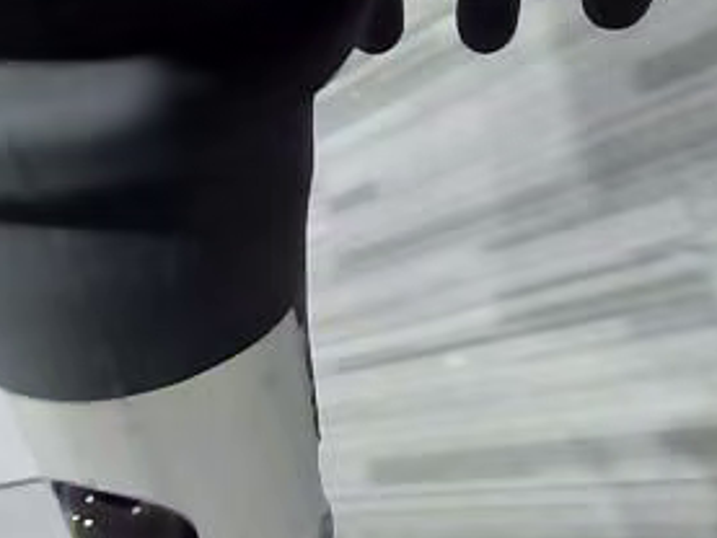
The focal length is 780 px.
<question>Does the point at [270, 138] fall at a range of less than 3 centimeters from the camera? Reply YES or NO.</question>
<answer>NO.</answer>
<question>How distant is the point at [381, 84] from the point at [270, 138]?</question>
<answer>Just about 879 millimeters.</answer>
